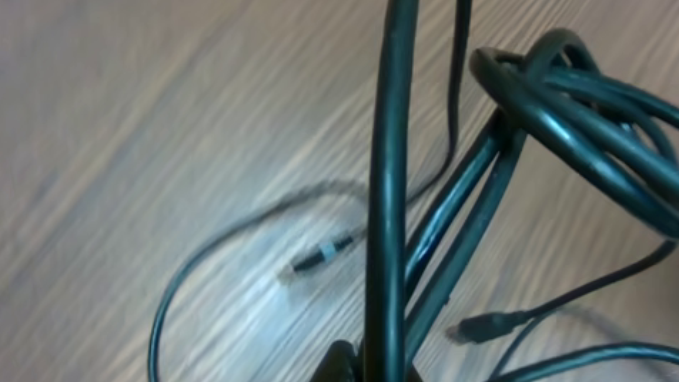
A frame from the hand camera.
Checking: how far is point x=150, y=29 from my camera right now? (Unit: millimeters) 367 millimeters
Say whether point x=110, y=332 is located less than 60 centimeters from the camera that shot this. Yes
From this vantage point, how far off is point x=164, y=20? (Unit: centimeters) 37.1 centimeters
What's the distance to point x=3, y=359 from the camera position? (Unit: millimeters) 289 millimeters
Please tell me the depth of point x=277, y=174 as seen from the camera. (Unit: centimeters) 33.1 centimeters
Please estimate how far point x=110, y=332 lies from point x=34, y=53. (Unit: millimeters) 215 millimeters
